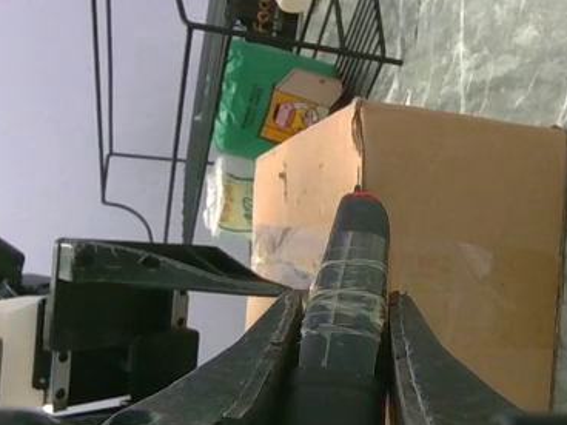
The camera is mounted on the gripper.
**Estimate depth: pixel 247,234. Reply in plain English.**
Pixel 247,234 is at a depth of 749 mm.

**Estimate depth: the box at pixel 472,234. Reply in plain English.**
The box at pixel 472,234 is at a depth of 267 mm.

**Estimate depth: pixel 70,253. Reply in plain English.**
Pixel 70,253 is at a depth of 328 mm.

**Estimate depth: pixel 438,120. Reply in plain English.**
Pixel 438,120 is at a depth of 269 mm.

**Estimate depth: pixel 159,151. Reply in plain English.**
Pixel 159,151 is at a depth of 970 mm.

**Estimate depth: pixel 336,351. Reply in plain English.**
Pixel 336,351 is at a depth of 117 mm.

